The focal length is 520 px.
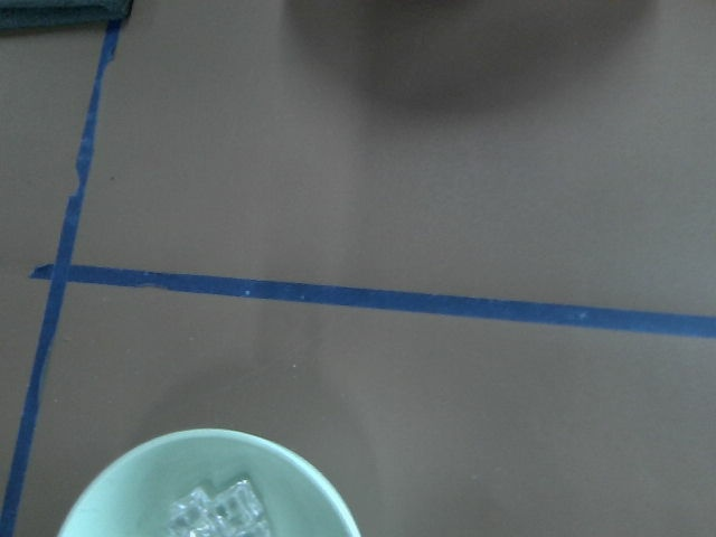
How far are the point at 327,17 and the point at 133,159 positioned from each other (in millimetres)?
140

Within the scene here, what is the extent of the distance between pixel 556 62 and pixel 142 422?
290 millimetres

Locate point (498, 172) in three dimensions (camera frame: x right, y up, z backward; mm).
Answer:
(72, 49, -269)

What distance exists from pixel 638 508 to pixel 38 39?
0.428 meters

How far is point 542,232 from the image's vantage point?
10.22 inches

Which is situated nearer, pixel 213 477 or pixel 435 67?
pixel 213 477

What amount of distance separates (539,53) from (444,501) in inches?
9.24

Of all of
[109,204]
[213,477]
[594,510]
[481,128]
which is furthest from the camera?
[109,204]

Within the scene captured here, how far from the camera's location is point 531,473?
240 mm

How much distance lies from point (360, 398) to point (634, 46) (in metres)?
0.232

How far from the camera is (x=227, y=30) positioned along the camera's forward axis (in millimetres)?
309

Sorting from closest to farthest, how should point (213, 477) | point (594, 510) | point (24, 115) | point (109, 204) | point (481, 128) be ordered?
point (594, 510) < point (213, 477) < point (481, 128) < point (109, 204) < point (24, 115)

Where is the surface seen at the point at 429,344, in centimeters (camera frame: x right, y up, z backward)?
(3.5, -3.9, -25.8)

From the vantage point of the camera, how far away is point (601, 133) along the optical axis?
0.264 meters

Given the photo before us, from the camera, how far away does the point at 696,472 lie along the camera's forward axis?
0.756ft

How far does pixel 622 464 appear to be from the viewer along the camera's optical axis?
23.5cm

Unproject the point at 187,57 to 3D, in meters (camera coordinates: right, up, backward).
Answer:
(-0.103, 0.125, -0.310)

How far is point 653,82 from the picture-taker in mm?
265

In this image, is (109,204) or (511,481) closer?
(511,481)

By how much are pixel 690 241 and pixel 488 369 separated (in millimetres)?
115

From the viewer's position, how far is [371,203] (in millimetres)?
276

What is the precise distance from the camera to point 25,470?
0.277 meters

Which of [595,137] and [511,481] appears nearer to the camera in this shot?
[511,481]
